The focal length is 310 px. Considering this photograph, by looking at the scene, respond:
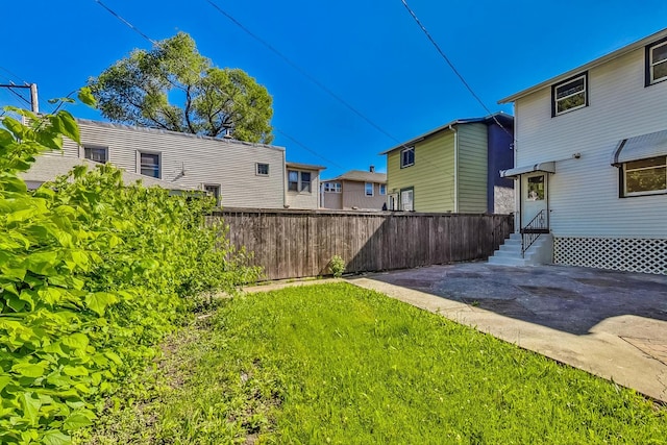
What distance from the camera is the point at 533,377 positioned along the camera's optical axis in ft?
8.16

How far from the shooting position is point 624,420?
77.5 inches

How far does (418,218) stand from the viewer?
9.25 meters

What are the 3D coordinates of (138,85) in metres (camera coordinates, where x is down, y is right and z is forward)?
(-8.66, -12.39, 19.50)

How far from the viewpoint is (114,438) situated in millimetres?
1907

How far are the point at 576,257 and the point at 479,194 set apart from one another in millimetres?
5640

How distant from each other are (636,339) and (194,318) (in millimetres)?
5236

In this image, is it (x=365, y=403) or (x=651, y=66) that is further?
(x=651, y=66)

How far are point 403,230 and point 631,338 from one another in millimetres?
5803

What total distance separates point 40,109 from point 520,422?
17.6 m

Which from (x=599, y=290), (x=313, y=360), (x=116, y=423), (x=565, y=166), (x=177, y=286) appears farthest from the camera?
(x=565, y=166)

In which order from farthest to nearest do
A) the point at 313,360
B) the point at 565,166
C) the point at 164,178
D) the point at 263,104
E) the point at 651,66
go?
1. the point at 263,104
2. the point at 164,178
3. the point at 565,166
4. the point at 651,66
5. the point at 313,360

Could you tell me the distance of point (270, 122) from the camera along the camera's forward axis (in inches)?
926

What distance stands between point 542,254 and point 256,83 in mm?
20914

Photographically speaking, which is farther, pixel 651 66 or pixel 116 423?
pixel 651 66

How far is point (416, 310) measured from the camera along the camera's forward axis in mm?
4480

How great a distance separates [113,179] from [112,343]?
57.2 inches

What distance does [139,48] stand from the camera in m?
19.2

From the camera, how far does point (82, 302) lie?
1.45 metres

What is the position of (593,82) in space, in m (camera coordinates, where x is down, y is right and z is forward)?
(-4.05, 7.54, 8.91)

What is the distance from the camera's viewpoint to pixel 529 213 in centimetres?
1067

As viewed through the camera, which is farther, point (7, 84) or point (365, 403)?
point (7, 84)

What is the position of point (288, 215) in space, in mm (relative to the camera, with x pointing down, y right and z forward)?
(-171, -1064, 7215)
